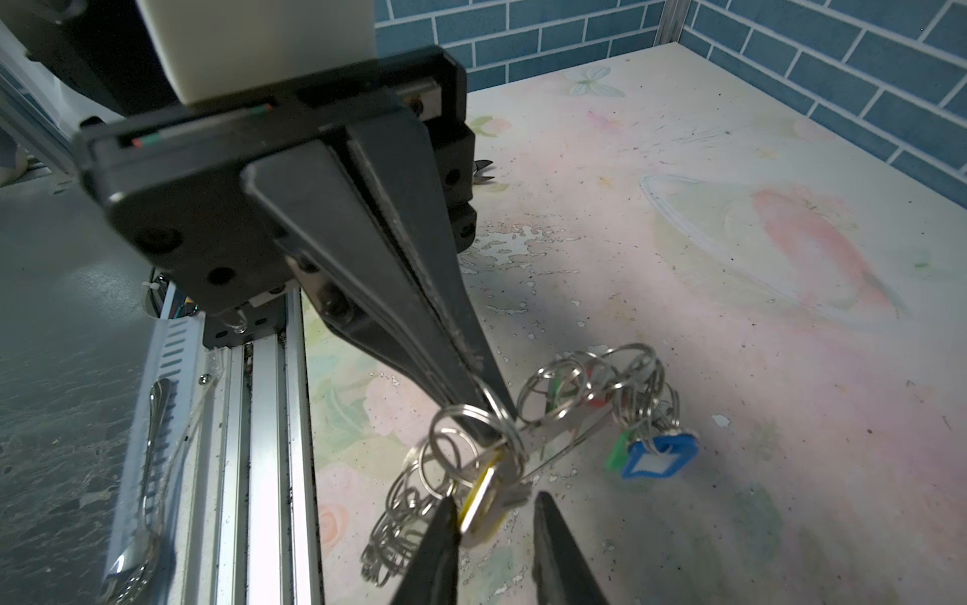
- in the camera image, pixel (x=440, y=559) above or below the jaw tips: Below
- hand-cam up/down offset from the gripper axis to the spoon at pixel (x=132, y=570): 14.6 cm down
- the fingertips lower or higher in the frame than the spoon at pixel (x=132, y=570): Higher
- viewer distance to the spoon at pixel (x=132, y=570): 21.7 cm
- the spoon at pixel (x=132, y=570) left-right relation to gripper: Left
